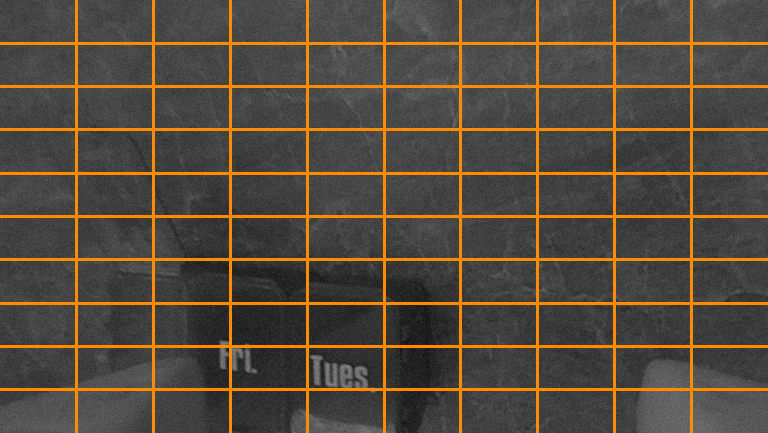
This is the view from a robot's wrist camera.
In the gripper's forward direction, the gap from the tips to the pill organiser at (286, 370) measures 0.042 meters.
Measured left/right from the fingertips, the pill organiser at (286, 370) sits 0.032 meters left.
